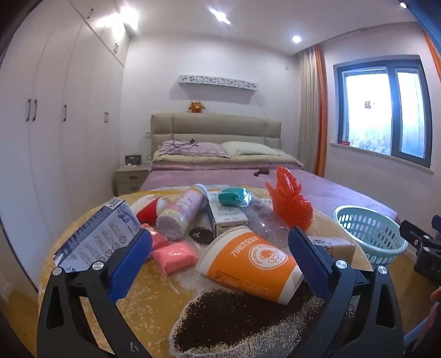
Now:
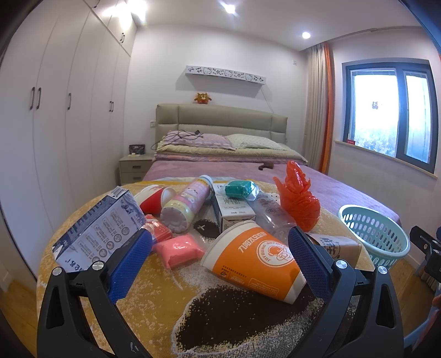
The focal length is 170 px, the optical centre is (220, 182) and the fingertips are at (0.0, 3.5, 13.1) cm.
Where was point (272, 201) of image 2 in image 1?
[264, 206]
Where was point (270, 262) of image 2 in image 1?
[262, 265]
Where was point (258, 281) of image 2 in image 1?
[251, 283]
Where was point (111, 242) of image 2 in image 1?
[109, 250]
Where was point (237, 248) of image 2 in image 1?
[230, 252]
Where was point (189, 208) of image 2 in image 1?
[184, 216]
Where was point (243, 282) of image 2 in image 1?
[237, 285]
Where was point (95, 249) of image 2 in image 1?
[94, 257]
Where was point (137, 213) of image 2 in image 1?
[133, 222]
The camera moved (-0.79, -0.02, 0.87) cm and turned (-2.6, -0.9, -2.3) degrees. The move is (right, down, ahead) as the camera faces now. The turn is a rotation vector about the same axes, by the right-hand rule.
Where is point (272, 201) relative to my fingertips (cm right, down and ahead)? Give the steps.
In image 1: (264, 206)
Lens distortion: small
Without the rotation = (264, 206) rotated by (2.6, 0.9, 2.3) degrees = (266, 200)
Shift in x = 266 - 272 = -6 px, too small to triangulate
Depth ~ 28.8 cm
Right of the camera ~ 9.0 cm
Down from the camera ~ 3.3 cm
From the fingertips = (right, down, depth) - fingertips = (9.0, 3.3, 28.8) - (0.0, 3.5, 13.1) = (9.0, -0.2, 15.7) cm
Between the fingers? no
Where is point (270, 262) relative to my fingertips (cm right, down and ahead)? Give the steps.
In image 1: (262, 265)
Lens distortion: too large to triangulate
Depth ~ 15.7 cm
Right of the camera ~ 5.1 cm
Down from the camera ~ 8.3 cm
From the fingertips = (right, down, depth) - fingertips = (5.1, 8.3, 15.7) - (0.0, 3.5, 13.1) = (5.1, 4.8, 2.6) cm
Between the fingers? no
